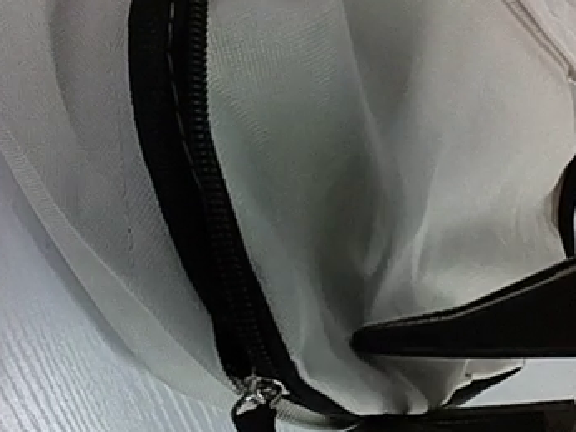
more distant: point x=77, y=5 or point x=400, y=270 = Point x=400, y=270
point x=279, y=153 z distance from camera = 16.7 cm
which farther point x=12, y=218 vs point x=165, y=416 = Point x=165, y=416
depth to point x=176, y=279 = 15.1 cm
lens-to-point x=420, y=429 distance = 15.8 cm
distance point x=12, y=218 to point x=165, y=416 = 9.1 cm
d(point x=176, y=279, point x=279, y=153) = 4.8 cm
